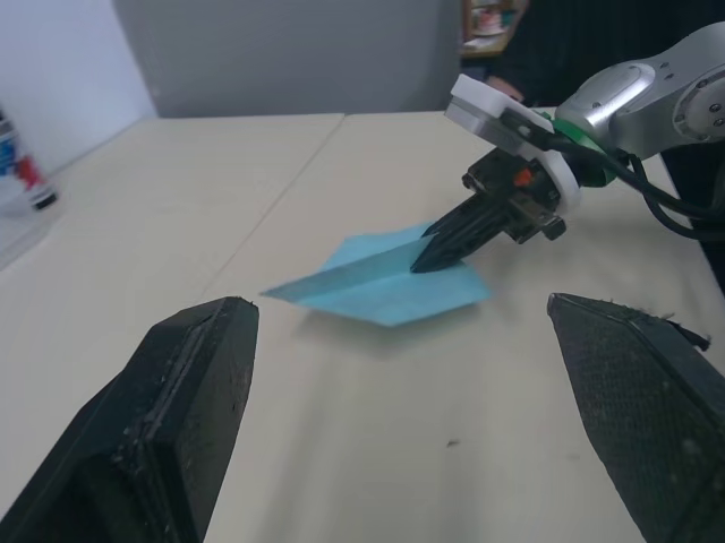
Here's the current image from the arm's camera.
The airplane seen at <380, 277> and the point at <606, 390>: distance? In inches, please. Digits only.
9.2
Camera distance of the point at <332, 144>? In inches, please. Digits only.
24.0
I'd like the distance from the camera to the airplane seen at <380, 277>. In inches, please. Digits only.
12.2
